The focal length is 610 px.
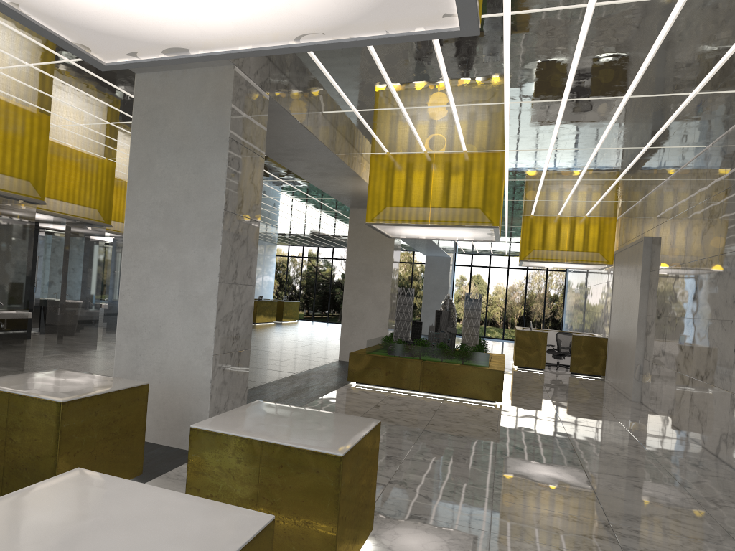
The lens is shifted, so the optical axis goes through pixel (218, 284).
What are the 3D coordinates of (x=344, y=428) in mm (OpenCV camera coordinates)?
(1108, 1268, 5399)

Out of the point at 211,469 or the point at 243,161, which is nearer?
the point at 211,469

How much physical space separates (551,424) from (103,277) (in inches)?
762

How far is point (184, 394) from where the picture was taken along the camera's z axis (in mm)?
8577

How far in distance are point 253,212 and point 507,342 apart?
1422 inches

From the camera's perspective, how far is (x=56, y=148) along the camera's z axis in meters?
16.7

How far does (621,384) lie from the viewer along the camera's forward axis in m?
18.7

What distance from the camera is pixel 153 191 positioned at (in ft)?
29.2

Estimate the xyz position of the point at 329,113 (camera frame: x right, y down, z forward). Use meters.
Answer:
(2.21, -3.41, 12.19)

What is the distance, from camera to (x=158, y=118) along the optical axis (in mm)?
8896

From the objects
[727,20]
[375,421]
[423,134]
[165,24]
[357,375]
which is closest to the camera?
[165,24]

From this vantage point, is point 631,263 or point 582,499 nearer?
point 582,499

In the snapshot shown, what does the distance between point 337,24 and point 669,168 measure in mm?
14300

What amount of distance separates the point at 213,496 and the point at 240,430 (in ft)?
1.85

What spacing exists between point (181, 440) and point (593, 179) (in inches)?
548

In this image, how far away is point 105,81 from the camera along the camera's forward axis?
446 inches

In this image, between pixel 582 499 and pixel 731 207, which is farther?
pixel 731 207

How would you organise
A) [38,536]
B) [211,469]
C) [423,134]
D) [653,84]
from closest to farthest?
[38,536] < [211,469] < [653,84] < [423,134]

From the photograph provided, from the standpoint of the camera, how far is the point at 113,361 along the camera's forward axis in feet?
54.8

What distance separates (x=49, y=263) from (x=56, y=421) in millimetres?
17492

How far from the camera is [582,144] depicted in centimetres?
1301

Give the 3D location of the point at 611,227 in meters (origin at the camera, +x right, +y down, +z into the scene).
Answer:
(14.40, -2.12, 22.42)

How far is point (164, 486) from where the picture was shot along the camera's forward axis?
6.97m
